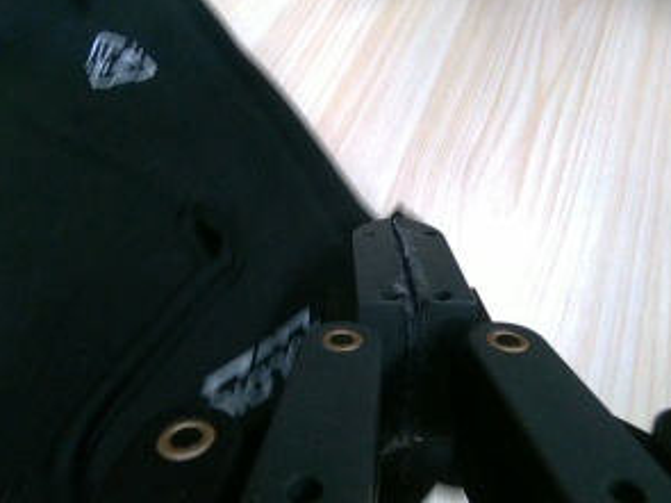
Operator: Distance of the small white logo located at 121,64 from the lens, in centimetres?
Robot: 13.9
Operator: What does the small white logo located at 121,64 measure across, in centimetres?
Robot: 1.7
